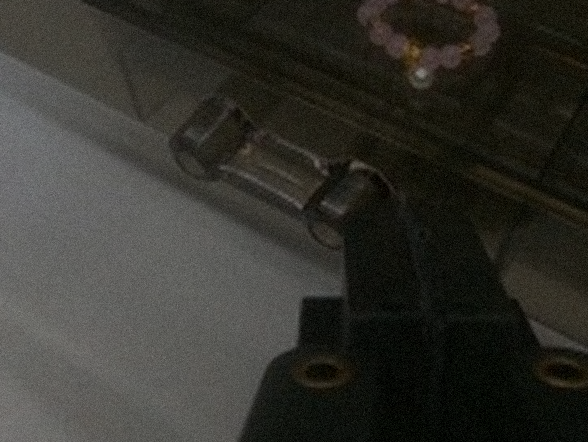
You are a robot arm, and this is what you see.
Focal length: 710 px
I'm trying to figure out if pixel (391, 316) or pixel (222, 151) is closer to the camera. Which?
pixel (391, 316)
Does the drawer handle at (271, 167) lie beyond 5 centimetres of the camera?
yep
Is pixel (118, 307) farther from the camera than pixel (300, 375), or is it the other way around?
pixel (118, 307)
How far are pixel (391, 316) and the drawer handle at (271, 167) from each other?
4.9 centimetres
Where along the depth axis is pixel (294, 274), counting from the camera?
19.7 centimetres
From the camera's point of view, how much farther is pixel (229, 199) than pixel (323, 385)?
14.3 centimetres
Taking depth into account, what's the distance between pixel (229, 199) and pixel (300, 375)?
14.5 centimetres
